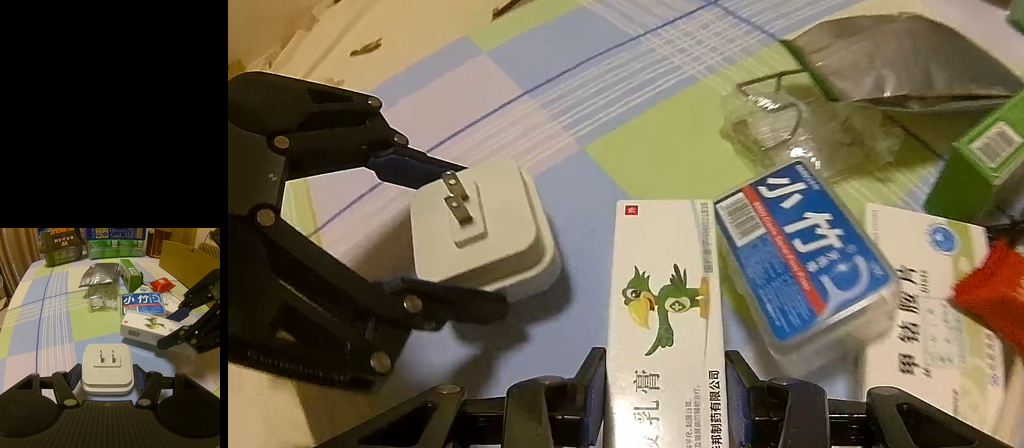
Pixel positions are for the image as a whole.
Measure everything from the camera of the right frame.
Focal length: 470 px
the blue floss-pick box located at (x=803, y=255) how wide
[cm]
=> 5.3 centimetres
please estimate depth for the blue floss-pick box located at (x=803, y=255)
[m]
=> 0.170 metres
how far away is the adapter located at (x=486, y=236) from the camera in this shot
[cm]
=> 18.1 centimetres
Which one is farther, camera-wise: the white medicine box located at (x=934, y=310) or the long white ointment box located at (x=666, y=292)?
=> the white medicine box
